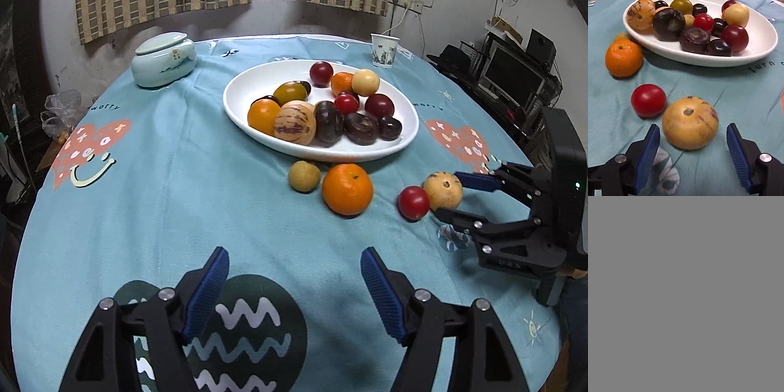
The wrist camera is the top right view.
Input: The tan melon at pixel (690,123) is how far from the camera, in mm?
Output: The camera is 115 mm from the tan melon at pixel (690,123).
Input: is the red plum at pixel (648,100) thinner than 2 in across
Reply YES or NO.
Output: YES
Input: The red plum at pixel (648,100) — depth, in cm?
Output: The depth is 13.2 cm.
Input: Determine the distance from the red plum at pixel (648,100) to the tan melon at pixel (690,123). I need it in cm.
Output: I'd say 4.2 cm.
